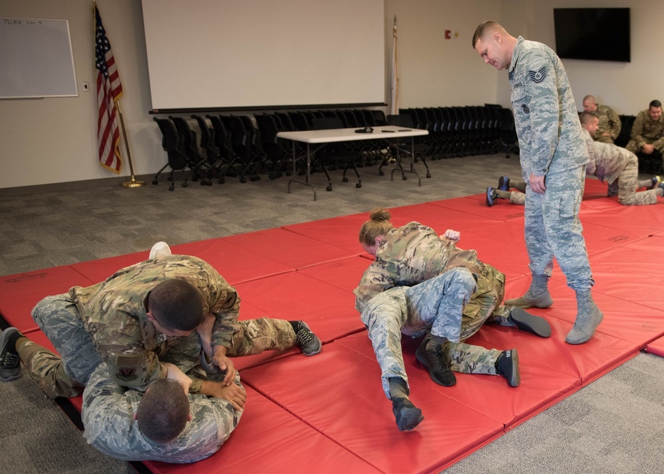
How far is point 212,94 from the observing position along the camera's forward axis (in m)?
8.67

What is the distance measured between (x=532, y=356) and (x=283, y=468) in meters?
1.56

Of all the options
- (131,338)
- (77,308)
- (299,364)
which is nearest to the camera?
(131,338)

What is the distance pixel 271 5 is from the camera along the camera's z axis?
29.4ft

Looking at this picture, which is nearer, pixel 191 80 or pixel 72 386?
pixel 72 386

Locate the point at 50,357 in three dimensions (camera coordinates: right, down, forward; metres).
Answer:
(-1.40, 0.60, 2.95)

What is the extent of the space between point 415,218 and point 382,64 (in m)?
4.93

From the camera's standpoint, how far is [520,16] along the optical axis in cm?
1138

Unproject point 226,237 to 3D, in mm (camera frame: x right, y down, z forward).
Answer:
(-1013, 3, 5668)

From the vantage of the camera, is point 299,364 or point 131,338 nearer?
point 131,338

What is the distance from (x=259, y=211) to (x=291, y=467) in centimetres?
467

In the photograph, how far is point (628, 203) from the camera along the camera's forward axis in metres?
6.53

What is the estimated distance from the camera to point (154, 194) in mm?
7820

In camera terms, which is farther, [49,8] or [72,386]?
[49,8]

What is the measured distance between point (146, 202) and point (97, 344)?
213 inches

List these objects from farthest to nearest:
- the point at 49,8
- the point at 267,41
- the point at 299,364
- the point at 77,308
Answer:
the point at 267,41 > the point at 49,8 > the point at 299,364 > the point at 77,308

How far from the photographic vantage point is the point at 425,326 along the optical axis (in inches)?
121

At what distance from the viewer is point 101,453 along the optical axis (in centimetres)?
256

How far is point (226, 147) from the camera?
330 inches

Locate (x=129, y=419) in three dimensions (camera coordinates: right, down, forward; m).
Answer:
(-0.78, 0.71, 2.29)

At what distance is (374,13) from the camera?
10062 millimetres

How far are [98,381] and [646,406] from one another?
2.50 metres

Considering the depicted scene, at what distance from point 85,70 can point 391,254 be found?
6.48 metres
